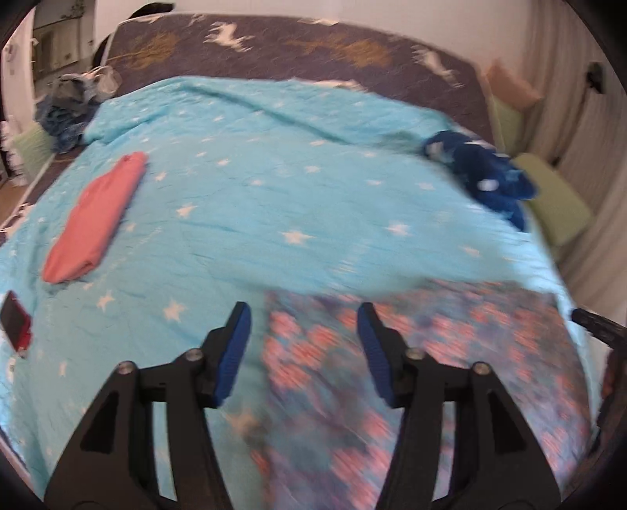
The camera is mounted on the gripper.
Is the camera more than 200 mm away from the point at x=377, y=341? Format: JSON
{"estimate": false}
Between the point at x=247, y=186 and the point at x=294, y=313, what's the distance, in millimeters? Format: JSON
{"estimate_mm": 194}
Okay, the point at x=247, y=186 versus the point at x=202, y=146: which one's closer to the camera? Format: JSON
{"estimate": "point at x=247, y=186"}
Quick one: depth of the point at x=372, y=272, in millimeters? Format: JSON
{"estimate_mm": 226}
